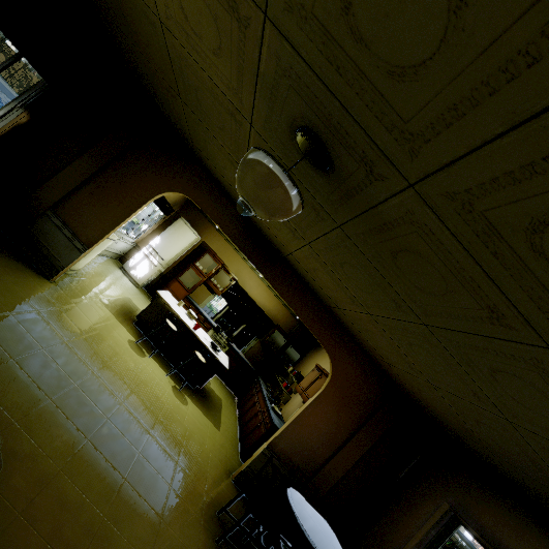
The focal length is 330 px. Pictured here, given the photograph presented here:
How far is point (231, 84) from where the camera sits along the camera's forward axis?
7.25 ft

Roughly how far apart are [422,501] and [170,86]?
6236 millimetres

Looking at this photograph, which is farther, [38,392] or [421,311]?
[38,392]

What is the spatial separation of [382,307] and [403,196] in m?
1.65

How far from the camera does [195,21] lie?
1.97 meters

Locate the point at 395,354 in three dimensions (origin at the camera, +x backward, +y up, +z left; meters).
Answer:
(-3.90, -0.92, -1.41)

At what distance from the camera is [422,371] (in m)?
3.53

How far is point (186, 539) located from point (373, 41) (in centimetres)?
408

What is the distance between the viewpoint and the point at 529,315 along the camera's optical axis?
1.51 meters

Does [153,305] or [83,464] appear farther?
[153,305]

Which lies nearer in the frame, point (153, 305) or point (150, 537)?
point (150, 537)

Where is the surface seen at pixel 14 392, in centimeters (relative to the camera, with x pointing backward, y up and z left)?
(-273, -97, 215)

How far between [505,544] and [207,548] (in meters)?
3.22

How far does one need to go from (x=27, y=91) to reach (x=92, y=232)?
2.00 m

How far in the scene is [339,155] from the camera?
70.5 inches

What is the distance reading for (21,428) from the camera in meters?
2.52

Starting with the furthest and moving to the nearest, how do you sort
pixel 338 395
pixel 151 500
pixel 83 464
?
1. pixel 338 395
2. pixel 151 500
3. pixel 83 464

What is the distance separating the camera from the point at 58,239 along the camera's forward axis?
15.8 ft

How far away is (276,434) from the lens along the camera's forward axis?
5.19 metres

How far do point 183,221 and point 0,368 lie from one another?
22.4 feet

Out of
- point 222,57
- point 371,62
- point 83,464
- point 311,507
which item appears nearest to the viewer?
point 371,62

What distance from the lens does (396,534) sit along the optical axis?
4.69 meters

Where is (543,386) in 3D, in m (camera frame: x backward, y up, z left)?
(-1.85, -0.61, -1.48)
